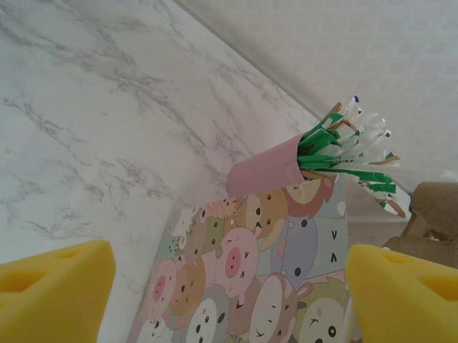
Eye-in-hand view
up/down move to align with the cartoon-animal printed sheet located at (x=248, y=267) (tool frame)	9.5 centimetres down
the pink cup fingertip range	29.9 centimetres
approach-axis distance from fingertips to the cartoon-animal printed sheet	8.1 centimetres
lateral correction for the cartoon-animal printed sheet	1.3 centimetres to the right
